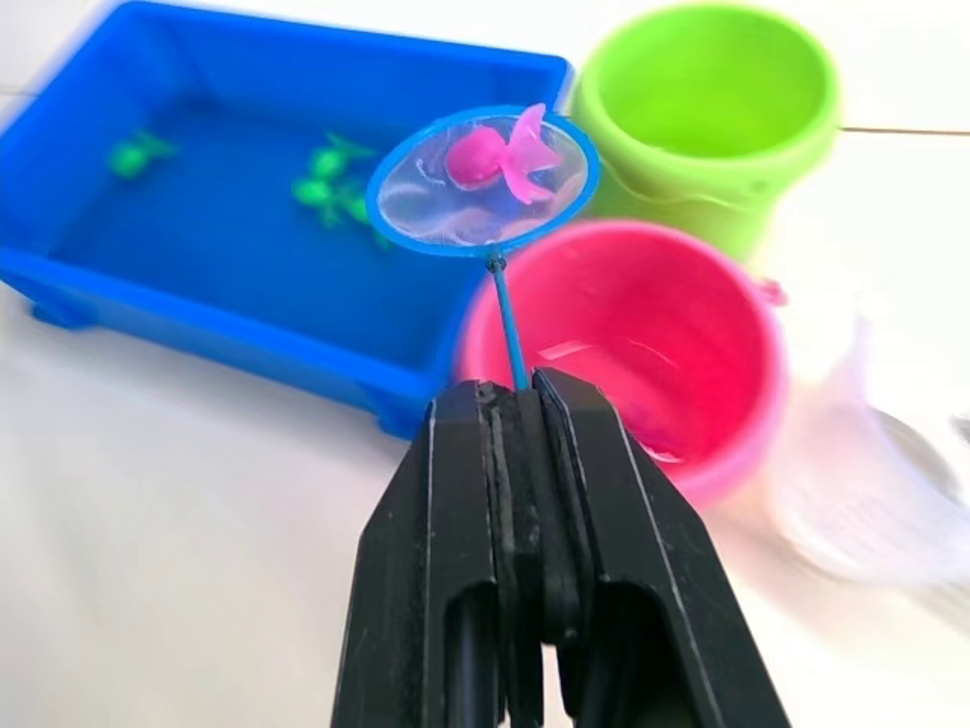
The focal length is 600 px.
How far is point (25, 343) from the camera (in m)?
0.34
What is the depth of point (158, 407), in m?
0.32
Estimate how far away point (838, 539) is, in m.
0.24
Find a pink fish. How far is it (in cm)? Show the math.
Location: (479, 155)
Edge pixels: (451, 178), (551, 149)
Span in the image = sqrt((551 - 451)^2 + (178 - 149)^2) = 104 px
True span: about 3.4 cm
Depth = focal length * true span / span in the image = 600 * 3.4 / 104 = 19.6 cm
